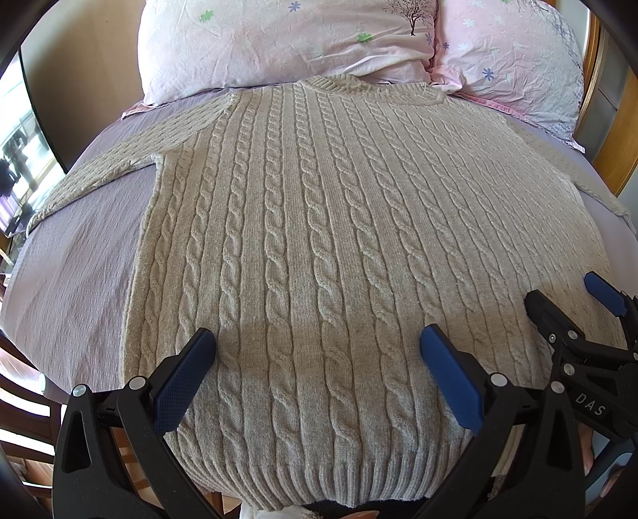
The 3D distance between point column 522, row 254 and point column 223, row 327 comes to 0.203 m.
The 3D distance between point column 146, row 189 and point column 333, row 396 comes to 0.230 m.
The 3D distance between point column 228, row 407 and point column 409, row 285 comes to 0.111 m.
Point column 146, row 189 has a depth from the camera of 0.187 m.
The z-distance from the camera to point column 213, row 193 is 0.168 m.
